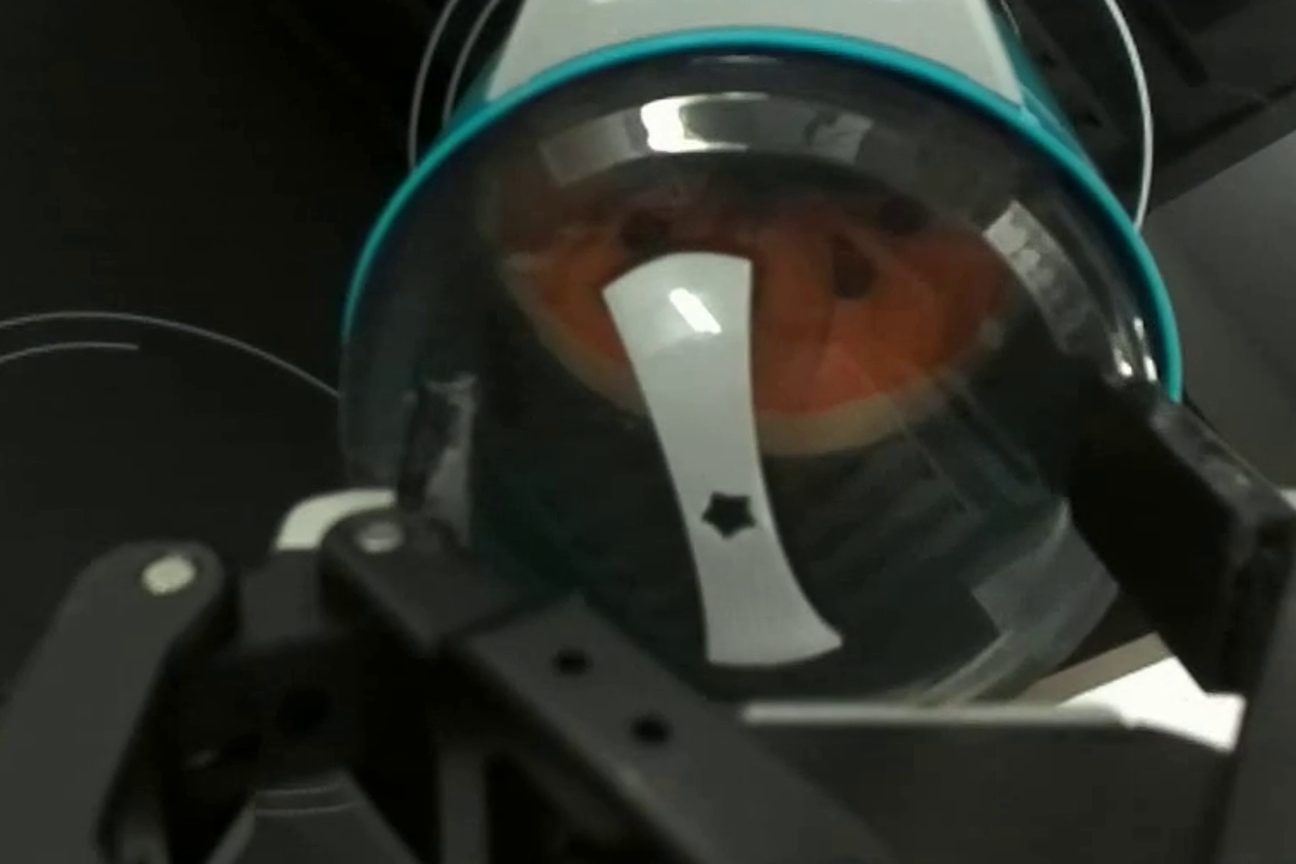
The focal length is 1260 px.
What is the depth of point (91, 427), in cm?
31.4
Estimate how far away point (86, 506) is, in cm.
32.8
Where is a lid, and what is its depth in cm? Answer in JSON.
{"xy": [746, 278], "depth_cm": 15.4}
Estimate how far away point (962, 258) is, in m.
0.152
